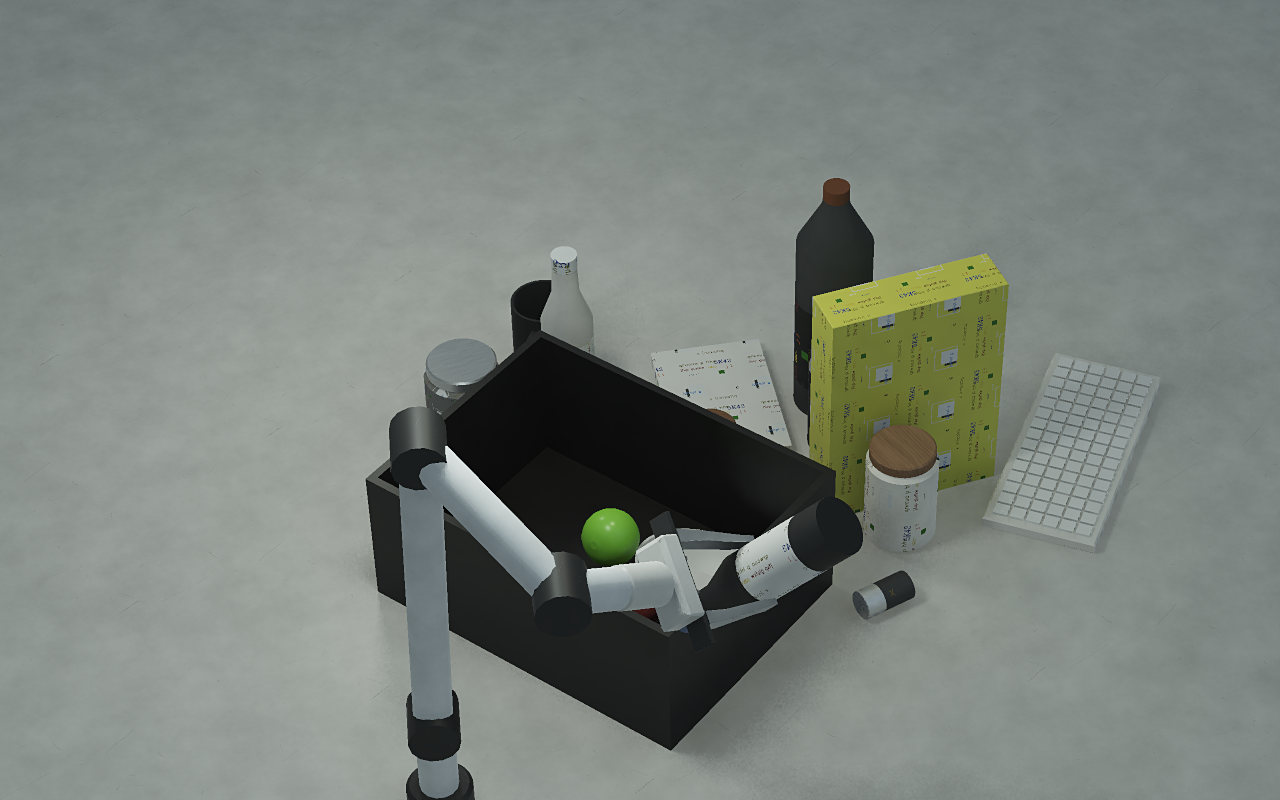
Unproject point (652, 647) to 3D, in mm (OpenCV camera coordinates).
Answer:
(13, 250, 3074)

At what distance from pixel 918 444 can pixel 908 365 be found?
8.9 centimetres

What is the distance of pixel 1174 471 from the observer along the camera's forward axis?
11.353 feet

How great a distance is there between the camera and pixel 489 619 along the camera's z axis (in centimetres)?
323.4

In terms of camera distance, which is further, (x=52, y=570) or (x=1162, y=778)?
(x=52, y=570)

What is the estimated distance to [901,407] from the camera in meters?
3.336

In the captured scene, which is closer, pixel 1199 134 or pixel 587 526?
pixel 587 526

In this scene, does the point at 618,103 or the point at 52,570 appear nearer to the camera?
the point at 52,570

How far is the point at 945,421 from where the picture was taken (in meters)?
3.375

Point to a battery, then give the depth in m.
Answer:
(883, 594), 3.282 m

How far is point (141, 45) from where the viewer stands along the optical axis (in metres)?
4.132

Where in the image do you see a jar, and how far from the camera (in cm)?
[901, 488], 330.0 cm

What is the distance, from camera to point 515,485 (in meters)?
3.461

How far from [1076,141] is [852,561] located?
0.832m

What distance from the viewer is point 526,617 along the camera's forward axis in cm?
318.7

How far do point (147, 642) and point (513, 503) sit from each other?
1.450 feet

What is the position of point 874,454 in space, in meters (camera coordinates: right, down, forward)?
(0.255, 0.059, 3.304)

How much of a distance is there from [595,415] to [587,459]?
0.077 meters

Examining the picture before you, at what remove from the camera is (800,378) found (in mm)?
3519
